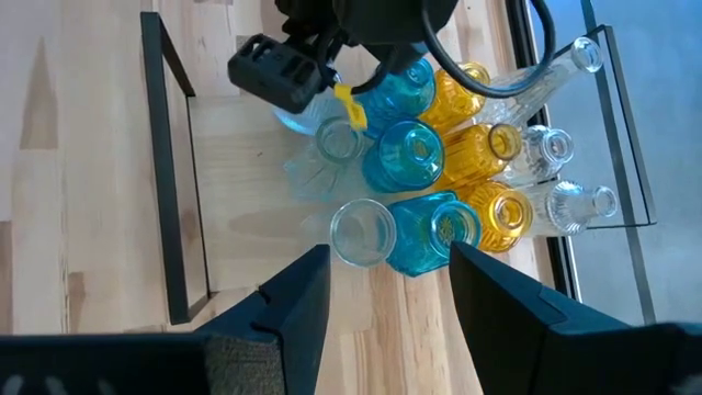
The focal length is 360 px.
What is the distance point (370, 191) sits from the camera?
1.312 ft

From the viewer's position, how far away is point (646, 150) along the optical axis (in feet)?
5.86

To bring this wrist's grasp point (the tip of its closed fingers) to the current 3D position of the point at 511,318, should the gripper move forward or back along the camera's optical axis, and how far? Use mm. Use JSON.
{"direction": "back", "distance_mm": 39}

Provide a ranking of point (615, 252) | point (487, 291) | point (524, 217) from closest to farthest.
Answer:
point (487, 291) → point (524, 217) → point (615, 252)

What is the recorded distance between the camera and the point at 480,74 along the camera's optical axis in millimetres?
344

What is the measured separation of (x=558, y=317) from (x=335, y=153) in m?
0.21

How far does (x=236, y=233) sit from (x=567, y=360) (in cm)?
33.8

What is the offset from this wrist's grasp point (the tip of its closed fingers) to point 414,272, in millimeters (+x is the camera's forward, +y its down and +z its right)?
(195, 45, 38)

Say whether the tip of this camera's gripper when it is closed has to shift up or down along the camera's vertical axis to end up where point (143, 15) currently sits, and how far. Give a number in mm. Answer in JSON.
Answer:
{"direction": "up", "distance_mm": 136}

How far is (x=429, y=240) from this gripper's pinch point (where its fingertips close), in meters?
0.18

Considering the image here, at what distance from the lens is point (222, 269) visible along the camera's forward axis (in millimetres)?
348

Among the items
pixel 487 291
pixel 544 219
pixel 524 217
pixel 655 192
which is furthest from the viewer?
pixel 655 192

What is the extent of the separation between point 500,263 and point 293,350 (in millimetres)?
54

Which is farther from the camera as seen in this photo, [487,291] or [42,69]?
[42,69]

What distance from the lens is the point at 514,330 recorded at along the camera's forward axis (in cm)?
6.9

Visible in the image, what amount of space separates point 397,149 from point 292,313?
0.27 m

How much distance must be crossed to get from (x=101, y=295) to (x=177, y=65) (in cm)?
24.1

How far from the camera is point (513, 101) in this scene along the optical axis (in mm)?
395

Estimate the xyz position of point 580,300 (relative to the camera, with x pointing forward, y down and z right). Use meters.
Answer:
(0.509, 0.147, 0.321)

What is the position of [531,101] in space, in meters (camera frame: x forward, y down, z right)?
(0.382, -0.104, 0.187)

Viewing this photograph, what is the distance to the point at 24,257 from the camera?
1.114 ft

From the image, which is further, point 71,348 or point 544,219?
point 544,219

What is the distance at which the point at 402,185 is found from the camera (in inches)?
12.87

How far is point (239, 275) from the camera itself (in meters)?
0.35

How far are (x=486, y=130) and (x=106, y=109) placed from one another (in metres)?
0.39

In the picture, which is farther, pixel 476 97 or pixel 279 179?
pixel 279 179

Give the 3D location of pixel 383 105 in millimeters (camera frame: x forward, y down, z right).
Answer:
(334, -86, 24)
